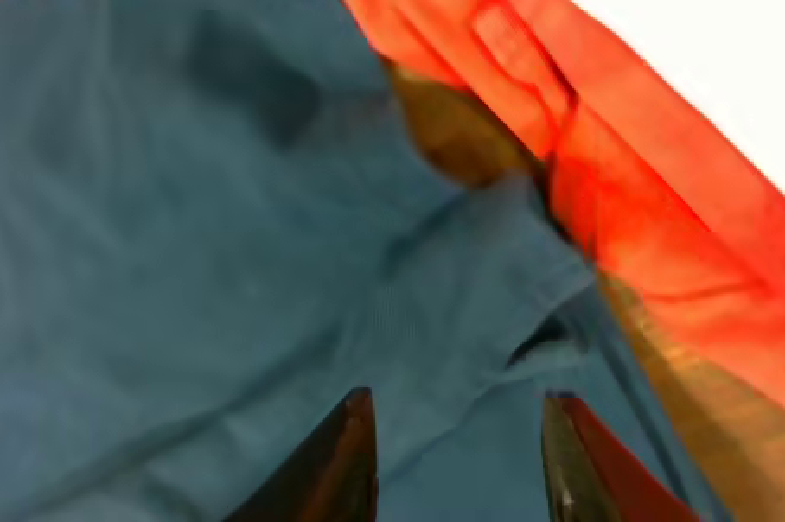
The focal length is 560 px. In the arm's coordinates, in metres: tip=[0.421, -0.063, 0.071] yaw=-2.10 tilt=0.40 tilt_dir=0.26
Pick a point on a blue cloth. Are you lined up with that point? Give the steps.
Blue cloth: pixel (210, 260)
Where the gripper would land: (550, 286)
Gap right in the picture ≈ -0.129 m
Gap up in the picture ≈ -0.003 m
Picture right, in the arm's axes = (cos(yaw), sin(yaw)) = (cos(-2.10), sin(-2.10)) = (-0.505, -0.863)
Picture up, in the arm's axes = (-sin(yaw), cos(yaw)) = (0.863, -0.505)
Move = gap right · picture right + gap up · picture up = -0.129 · (-0.505, -0.863) + (-0.003) · (0.863, -0.505) = (0.063, 0.113) m
Goal = tip + move = (0.421, -0.063) + (0.063, 0.113) = (0.484, 0.050) m
Distance to move = √(0.063² + 0.113²) = 0.129 m
Lined up (within 0.02 m)? 0.129 ≥ 0.02, so no
